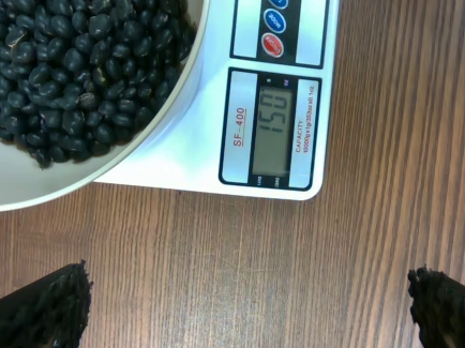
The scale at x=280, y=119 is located 12 centimeters from the end effector's fingertips.
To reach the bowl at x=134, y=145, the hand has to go left.
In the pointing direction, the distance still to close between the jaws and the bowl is 4 centimeters.
